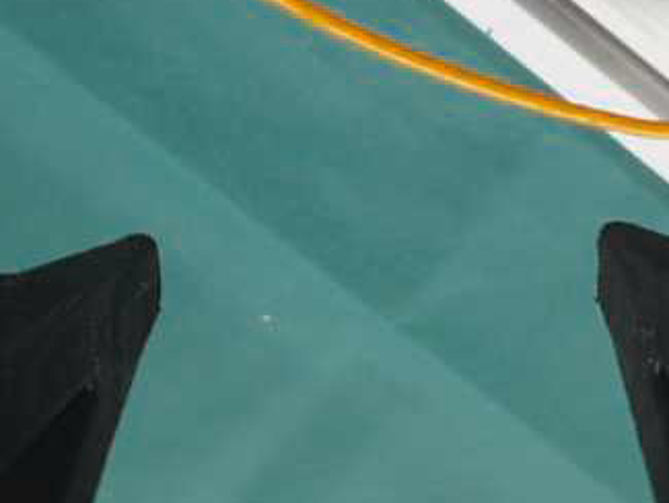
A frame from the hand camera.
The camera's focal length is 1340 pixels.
Find out if the point at x=75, y=9 is farther than 70 cm from the camera
Return a boolean.
false
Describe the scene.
Two black gripper fingers, open and empty, reach in from the left and right over a teal-green surface with faint crease-like lines. A thin orange cord curves across the top towards the right edge. In the top right corner there is a white and grey straight-edged area.
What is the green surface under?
An orange cord and the black gripper fingers.
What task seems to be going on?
Unclear; possibly reaching for a cable.
What distance separates the point at x=458, y=466 from the camera in cm?
approx. 38.4 cm
What's the camera depth reading for the thin orange rubber at x=400, y=50 in cm?
approx. 29.5 cm
